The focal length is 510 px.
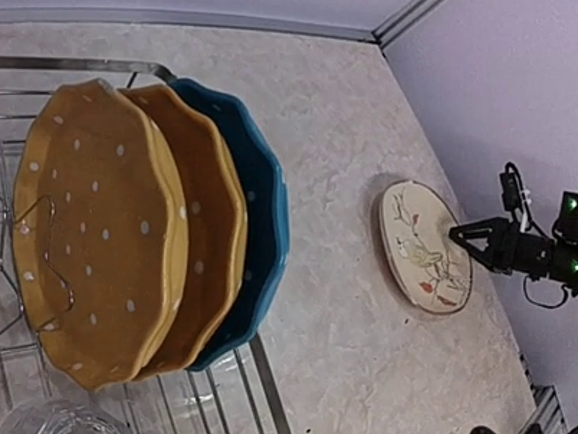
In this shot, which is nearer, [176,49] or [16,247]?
[16,247]

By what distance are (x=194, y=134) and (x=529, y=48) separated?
69.7 cm

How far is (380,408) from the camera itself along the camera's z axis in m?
0.542

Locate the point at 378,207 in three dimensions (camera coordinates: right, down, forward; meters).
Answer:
(0.122, -0.013, 0.683)

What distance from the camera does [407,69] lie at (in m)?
0.930

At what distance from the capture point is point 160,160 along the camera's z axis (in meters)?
0.247

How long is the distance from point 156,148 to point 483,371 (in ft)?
2.077

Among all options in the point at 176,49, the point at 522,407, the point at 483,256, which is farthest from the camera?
the point at 522,407

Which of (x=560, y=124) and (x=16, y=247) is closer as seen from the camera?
(x=16, y=247)

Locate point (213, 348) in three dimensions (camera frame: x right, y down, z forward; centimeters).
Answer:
(-4.6, 8.1, 30.4)

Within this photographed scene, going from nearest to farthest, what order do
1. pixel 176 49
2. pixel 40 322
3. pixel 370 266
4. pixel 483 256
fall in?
pixel 40 322 < pixel 176 49 < pixel 370 266 < pixel 483 256

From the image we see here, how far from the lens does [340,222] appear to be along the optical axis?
0.619 metres

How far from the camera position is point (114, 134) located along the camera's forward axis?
27.2cm

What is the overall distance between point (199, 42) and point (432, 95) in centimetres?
48.9

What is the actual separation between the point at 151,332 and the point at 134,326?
0.018m

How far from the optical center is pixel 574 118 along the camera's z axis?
2.387ft

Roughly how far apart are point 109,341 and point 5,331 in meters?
0.125

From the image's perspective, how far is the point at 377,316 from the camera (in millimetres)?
596

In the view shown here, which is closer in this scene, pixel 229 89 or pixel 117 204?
pixel 117 204

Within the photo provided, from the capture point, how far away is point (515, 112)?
0.798 meters

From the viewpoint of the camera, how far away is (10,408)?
12.42 inches

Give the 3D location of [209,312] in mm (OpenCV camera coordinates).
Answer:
(-44, 54, 281)

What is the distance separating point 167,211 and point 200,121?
69 mm
